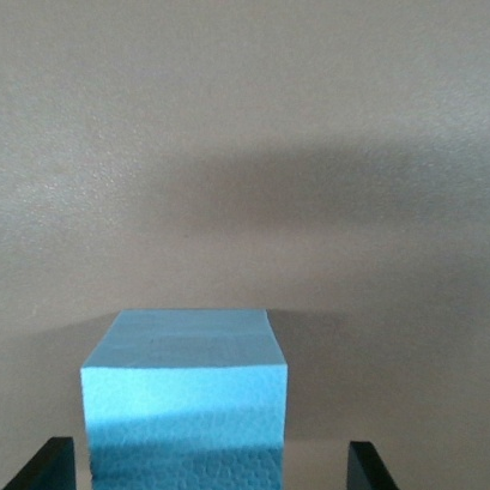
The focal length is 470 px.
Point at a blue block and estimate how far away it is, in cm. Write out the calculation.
Position in the image: (183, 419)
Opposite edges: (85, 424), (284, 424)
Apparent size = 284 − 85 = 199 px
Physical size ≈ 5.7 cm
Depth = focal length × physical size / apparent size = 470 × 5.7 / 199 = 13.5 cm
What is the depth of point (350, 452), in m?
0.147
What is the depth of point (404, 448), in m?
0.208
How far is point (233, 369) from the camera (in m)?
0.132
